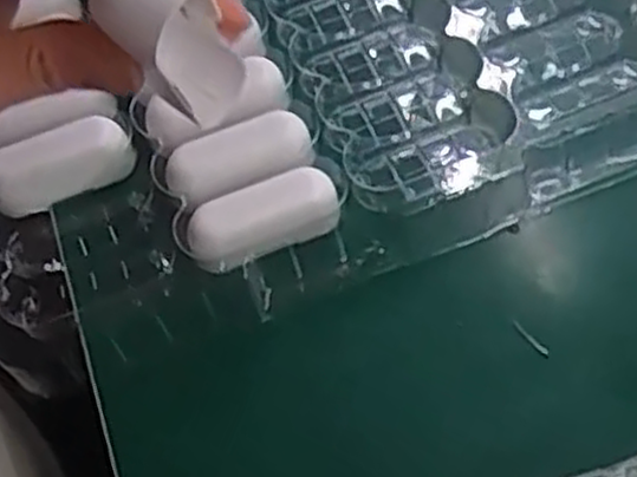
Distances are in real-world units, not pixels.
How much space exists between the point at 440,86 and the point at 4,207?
0.653 ft

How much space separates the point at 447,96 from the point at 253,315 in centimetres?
13.1

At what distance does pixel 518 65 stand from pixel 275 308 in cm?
15.3

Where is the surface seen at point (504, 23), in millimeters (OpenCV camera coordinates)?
(85, -99, 414)

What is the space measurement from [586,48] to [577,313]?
123 millimetres

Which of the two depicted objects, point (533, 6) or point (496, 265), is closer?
point (496, 265)

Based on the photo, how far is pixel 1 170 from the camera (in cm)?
37.5

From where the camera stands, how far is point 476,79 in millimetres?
398

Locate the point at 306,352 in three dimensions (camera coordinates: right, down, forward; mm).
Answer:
(-5, 46, 362)

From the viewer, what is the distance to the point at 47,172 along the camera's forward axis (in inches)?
14.88

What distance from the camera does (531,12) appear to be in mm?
415

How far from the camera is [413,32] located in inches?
16.39

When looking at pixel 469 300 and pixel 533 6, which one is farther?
pixel 533 6

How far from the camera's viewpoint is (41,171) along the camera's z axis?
37.8 centimetres

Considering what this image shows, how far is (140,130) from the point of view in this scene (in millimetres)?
387

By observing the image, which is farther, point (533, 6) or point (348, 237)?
point (533, 6)

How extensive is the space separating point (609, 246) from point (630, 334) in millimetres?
37

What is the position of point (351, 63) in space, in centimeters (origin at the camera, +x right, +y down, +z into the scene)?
(1.5, -8.0, 40.8)

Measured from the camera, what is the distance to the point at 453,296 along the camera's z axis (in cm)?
37.2

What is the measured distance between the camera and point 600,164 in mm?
383

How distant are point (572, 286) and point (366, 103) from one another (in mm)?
118
